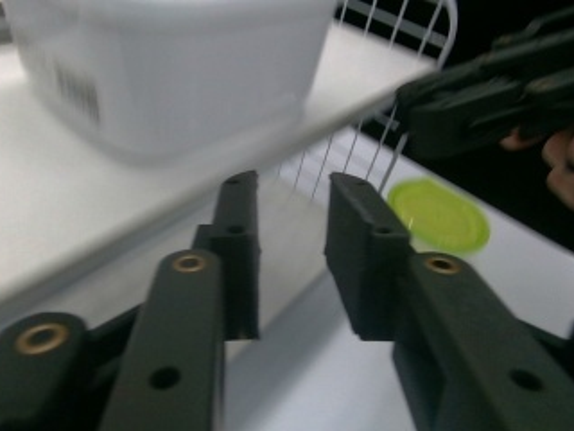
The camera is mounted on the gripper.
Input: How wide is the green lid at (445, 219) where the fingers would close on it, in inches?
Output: 4.2 inches
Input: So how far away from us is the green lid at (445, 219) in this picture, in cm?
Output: 41.0 centimetres
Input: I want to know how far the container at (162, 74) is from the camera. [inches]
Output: 5.3 inches
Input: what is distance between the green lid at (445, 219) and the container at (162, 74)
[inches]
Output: 14.2 inches
